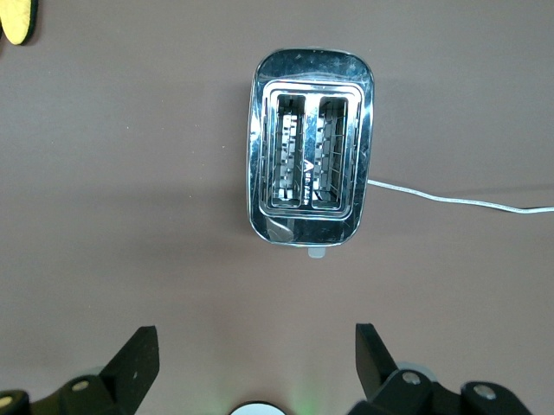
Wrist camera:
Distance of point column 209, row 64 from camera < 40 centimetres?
no
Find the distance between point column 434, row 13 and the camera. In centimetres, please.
approx. 54.8 centimetres
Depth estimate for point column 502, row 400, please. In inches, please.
approx. 3.6 inches
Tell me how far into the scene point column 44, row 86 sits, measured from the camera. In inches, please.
approx. 22.8 inches
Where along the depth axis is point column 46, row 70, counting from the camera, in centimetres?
approx. 57.4 centimetres
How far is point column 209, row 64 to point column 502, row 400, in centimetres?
approx. 59.4 centimetres
